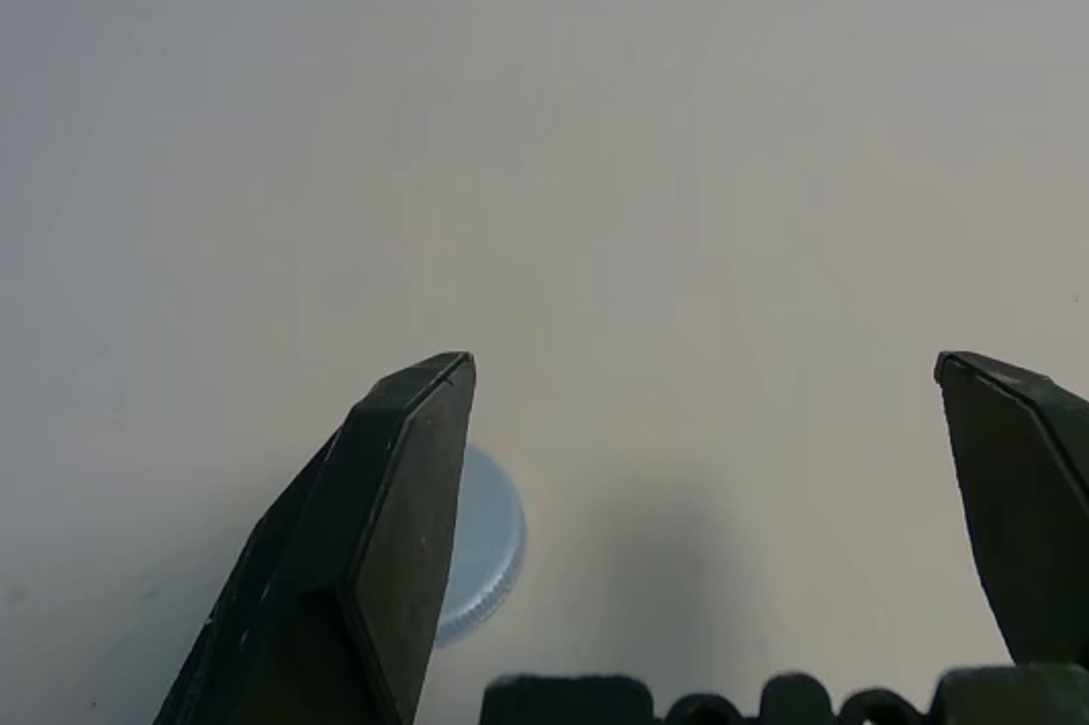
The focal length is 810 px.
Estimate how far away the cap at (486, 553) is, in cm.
18.4
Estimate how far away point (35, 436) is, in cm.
20.2
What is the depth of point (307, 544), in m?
0.080
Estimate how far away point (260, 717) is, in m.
0.069
